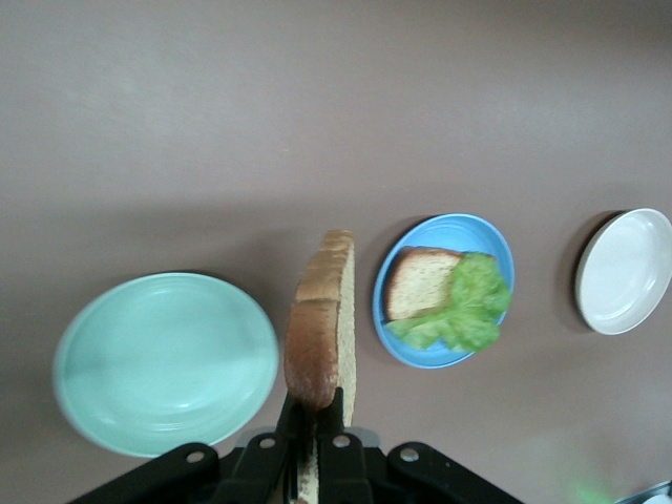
How far back from pixel (137,443) is pixel (420,328) along the optical axis?
Answer:
0.083 m.
In three-dimensional space, how far apart are pixel (137,443) and pixel (477,303)?
Answer:
0.418 m.
Could you work out the distance between pixel (505,177) and pixel (529,475)?
Answer:
0.513 m.
Depth of pixel (505,177) from the viewer?
Answer:
0.526 m.
Could you estimate how much farther pixel (529,475) is from the camera than pixel (477,303)?
Answer:
0.172 m.
What depth does the camera see pixel (251,448) at?
Answer:
0.115 m.
Tell me how far into the scene pixel (609,75) sits, measured from the camera.
Answer:
0.547 m.
Distance from pixel (609,75) to pixel (251,448)?
Answer:
0.656 m.
